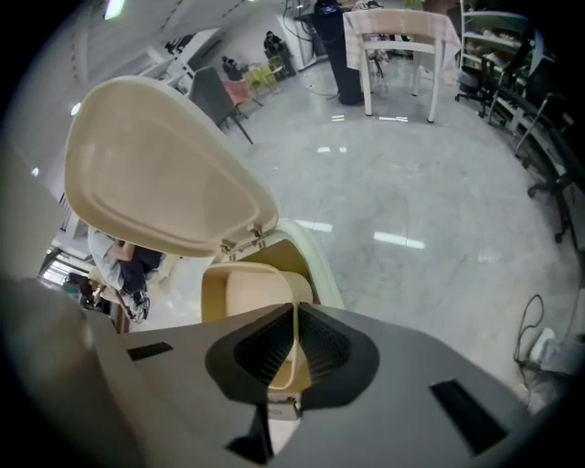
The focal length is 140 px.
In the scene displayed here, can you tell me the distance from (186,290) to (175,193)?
104.4 cm

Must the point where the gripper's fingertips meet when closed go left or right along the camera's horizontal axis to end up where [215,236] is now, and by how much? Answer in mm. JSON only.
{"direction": "left", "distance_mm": 104}

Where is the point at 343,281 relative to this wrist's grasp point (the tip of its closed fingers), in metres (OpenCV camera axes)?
(0.182, 0.118, 0.374)

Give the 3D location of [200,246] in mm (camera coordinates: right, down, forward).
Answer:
(-141, 16, 182)

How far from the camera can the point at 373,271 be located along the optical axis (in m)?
0.45

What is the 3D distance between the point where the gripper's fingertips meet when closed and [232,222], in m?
0.11

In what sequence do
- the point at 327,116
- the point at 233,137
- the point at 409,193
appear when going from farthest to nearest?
the point at 233,137
the point at 327,116
the point at 409,193

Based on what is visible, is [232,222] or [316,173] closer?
[232,222]

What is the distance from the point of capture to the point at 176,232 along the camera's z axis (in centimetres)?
15.2

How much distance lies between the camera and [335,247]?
0.54 meters

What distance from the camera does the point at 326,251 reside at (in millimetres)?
546

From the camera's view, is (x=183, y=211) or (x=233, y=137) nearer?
(x=183, y=211)

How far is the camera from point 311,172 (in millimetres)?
748

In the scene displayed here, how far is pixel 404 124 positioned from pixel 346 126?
1.355ft

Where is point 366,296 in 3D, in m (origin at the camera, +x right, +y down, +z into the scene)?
(0.247, 0.214, 0.432)

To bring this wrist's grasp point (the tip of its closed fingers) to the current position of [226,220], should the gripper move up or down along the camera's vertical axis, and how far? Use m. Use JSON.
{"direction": "up", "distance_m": 0.071}

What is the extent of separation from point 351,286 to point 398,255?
8.20 inches

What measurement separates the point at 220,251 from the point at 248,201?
0.336ft

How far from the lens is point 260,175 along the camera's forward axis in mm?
925

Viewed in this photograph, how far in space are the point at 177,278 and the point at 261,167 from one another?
1.11 m

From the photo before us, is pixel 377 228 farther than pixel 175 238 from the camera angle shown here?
Yes

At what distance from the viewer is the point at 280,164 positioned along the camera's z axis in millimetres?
890

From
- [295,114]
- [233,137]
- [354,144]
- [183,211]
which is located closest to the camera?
[183,211]

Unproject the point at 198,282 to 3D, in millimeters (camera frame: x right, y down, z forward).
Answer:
(-631, 308, 768)

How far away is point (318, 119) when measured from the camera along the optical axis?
98.6cm

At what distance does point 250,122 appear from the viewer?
5.245 ft

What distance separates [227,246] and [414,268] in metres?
0.57
